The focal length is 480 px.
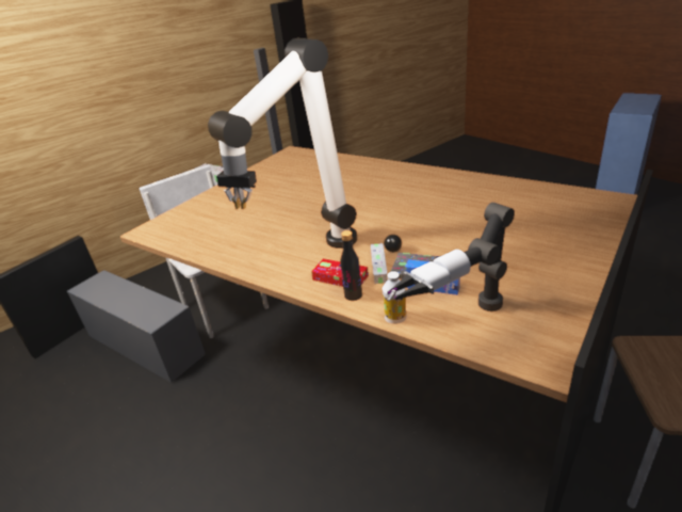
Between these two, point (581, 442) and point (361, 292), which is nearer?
point (361, 292)

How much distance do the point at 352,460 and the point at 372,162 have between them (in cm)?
143.5

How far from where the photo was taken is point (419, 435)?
2127 mm

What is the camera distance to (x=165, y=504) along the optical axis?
6.494ft

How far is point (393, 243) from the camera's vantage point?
5.612 ft

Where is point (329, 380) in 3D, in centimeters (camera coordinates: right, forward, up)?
(-5.7, 246.0, -63.2)

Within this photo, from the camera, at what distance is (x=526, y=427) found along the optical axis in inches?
82.93

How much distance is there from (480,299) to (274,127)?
1829 mm

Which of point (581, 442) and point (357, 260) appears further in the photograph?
point (581, 442)

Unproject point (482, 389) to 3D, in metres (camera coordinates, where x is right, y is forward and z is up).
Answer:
(0.674, 2.306, -0.638)

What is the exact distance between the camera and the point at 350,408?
90.43 inches

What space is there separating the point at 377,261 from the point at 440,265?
0.490 m

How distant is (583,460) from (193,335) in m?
1.937

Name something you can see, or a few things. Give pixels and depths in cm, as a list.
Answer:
- bottle (350, 269): 147.0 cm
- box (378, 264): 162.9 cm

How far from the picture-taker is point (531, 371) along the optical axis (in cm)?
121.2

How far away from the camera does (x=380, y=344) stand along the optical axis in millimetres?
2647

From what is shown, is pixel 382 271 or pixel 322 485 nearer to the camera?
pixel 382 271

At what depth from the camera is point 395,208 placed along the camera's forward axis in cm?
204.6
